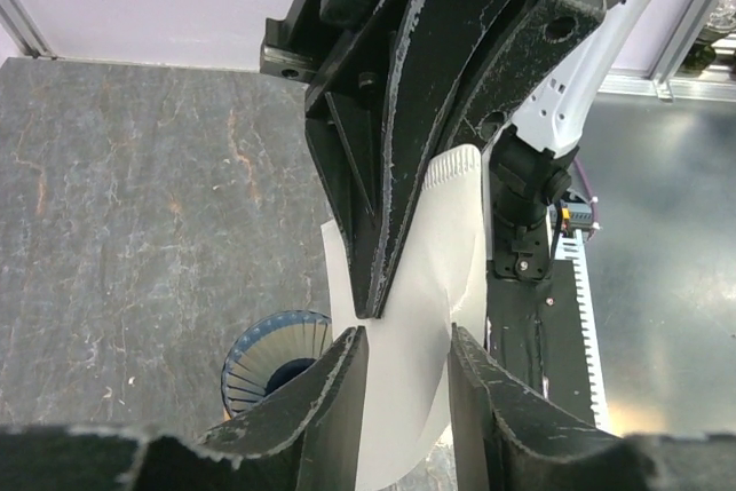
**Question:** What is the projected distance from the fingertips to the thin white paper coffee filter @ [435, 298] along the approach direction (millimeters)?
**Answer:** 14

